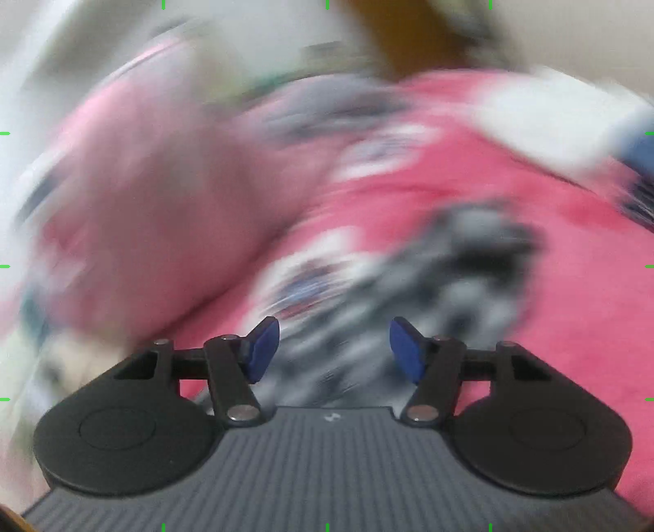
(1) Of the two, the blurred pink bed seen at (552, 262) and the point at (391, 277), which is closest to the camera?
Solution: The blurred pink bed seen at (552, 262) is the nearer one.
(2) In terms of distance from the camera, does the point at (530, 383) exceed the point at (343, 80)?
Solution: no
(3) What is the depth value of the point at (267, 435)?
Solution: The camera is 5.1 centimeters from the point at (267, 435).
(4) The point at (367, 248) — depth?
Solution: Around 44.0 centimeters.
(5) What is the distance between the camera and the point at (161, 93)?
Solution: About 41.9 centimeters from the camera.
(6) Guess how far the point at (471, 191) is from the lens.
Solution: It's 37.7 centimeters away.
